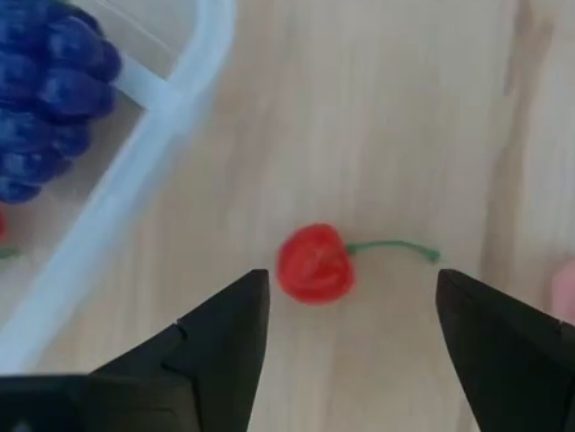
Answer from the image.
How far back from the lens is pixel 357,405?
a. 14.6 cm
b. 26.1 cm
a.
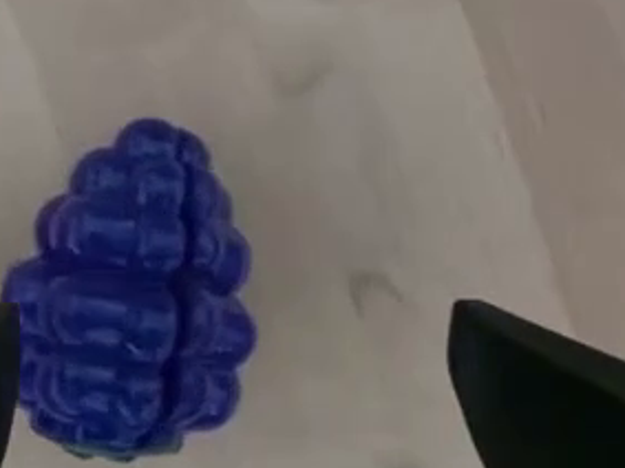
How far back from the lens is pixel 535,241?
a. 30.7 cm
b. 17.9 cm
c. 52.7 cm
b.
